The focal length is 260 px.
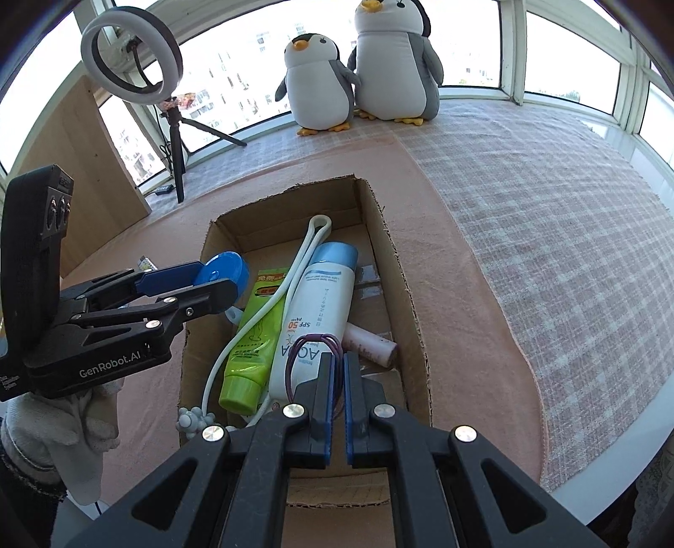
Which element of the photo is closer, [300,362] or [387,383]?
[300,362]

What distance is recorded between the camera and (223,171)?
0.449 meters

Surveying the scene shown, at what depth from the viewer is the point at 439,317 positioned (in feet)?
0.703

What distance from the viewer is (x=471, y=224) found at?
261mm

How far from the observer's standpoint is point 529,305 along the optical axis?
0.200 meters

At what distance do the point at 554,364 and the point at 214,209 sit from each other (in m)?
0.490

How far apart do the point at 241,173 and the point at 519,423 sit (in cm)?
53.4

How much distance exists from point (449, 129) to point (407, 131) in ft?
0.270

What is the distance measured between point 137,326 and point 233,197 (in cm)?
34.6

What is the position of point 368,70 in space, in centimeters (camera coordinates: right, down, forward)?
(5.3, -39.3, 33.4)

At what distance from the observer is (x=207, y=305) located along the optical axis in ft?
0.453

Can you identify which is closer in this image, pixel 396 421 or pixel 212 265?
pixel 396 421

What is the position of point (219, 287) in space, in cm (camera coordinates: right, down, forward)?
(-7.4, -0.3, 15.0)

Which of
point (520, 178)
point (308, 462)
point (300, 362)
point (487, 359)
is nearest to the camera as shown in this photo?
point (308, 462)

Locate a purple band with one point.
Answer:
(314,344)

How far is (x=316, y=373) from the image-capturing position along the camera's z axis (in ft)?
0.522

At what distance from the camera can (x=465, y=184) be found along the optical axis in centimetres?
29.4

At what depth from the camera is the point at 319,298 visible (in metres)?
0.192
